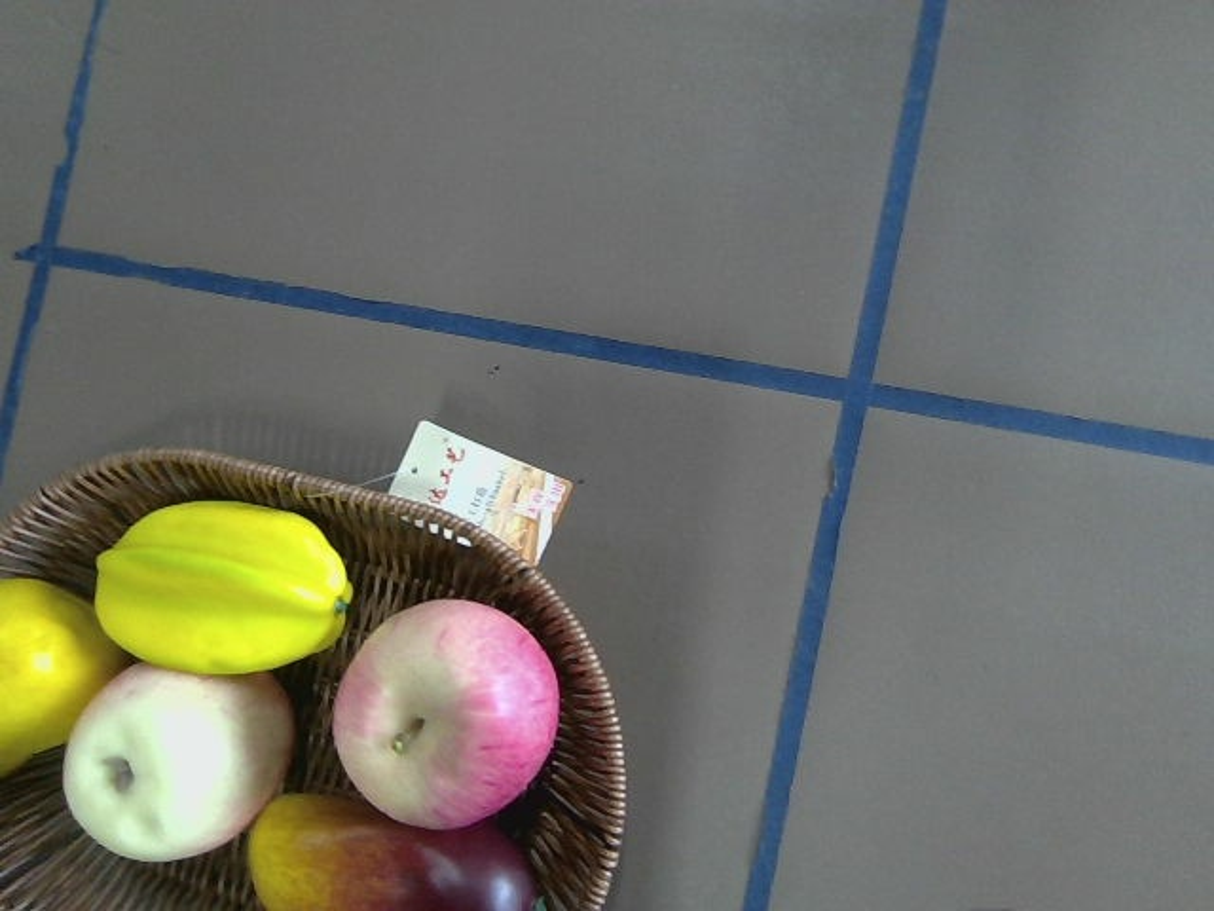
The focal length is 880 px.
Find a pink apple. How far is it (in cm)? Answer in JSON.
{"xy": [448, 701], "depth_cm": 30.5}
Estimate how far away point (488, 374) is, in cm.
39.8
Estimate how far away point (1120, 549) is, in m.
0.353
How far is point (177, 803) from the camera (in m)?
0.322
